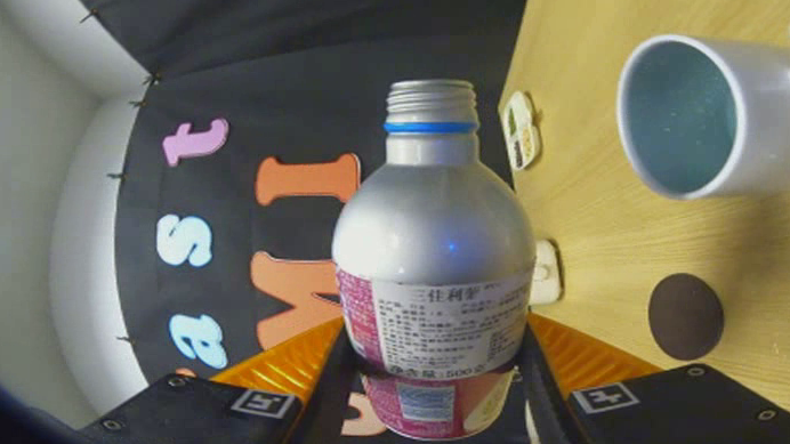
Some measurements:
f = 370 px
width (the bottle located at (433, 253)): 5.8 cm
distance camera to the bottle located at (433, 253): 9.2 cm
